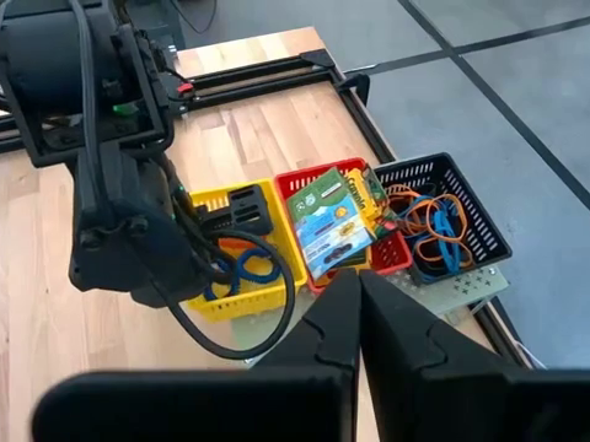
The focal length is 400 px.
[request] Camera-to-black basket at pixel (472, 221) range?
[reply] around 45.2 cm
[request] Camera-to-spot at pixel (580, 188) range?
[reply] around 179.5 cm
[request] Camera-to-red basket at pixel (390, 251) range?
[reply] around 43.1 cm
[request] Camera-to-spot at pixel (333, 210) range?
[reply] around 41.6 cm
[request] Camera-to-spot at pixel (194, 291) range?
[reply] around 30.6 cm
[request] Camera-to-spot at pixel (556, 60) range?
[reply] around 231.9 cm
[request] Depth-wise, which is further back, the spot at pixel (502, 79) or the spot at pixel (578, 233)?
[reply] the spot at pixel (502, 79)
